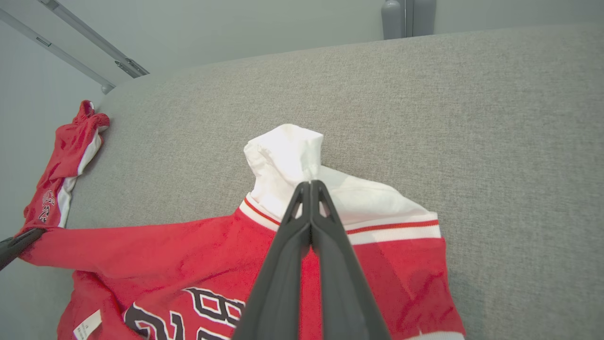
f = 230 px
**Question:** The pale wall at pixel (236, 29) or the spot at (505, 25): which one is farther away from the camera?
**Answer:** The pale wall at pixel (236, 29)

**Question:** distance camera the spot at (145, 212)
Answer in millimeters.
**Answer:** 291 mm

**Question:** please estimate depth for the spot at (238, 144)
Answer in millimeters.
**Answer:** 279 mm

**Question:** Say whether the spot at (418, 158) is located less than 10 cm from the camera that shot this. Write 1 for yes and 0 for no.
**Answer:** 0

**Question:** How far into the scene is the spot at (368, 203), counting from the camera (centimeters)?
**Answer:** 16.1 cm

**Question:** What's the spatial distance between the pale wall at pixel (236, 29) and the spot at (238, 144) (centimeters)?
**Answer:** 52.3 cm

